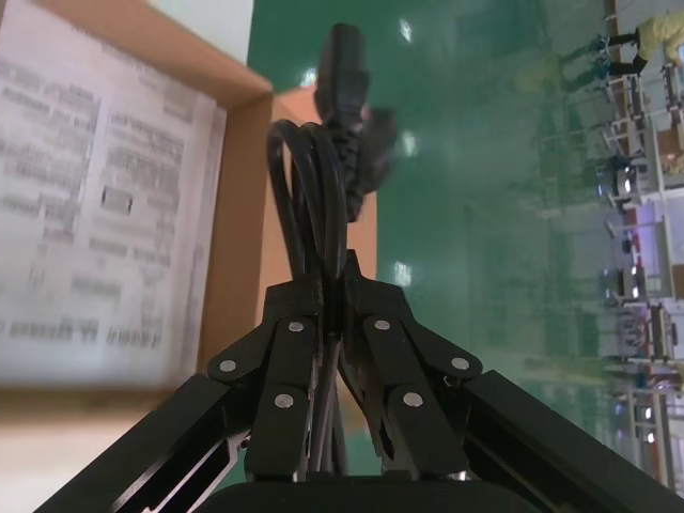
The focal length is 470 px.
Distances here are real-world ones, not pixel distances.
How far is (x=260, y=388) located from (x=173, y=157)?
0.251 metres

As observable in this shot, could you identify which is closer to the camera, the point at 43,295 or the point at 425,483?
the point at 425,483

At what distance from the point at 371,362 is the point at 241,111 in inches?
11.80

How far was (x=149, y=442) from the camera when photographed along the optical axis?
78 millimetres

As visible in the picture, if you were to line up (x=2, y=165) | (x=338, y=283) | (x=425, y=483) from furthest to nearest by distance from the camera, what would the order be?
(x=2, y=165) > (x=338, y=283) > (x=425, y=483)

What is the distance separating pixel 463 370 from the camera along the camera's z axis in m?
0.101

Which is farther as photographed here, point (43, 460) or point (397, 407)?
point (43, 460)

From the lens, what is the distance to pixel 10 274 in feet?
0.720

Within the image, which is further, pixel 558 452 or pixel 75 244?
pixel 75 244

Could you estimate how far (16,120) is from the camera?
22.7cm

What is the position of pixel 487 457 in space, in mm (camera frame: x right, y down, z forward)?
(29, 41, 95)

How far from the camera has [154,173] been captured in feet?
0.975

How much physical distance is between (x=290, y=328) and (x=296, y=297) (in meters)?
0.017

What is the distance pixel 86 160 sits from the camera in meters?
0.257

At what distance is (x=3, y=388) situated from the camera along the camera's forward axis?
21.3 cm

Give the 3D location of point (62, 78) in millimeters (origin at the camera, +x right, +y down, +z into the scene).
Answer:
(-157, -100, 249)

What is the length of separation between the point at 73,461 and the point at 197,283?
0.132 meters

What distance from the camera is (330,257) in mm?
139

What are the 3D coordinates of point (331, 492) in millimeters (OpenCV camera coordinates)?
(-2, 34, 66)

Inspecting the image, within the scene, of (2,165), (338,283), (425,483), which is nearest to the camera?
(425,483)

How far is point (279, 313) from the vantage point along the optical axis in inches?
4.75

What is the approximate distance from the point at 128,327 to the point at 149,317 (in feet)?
0.051
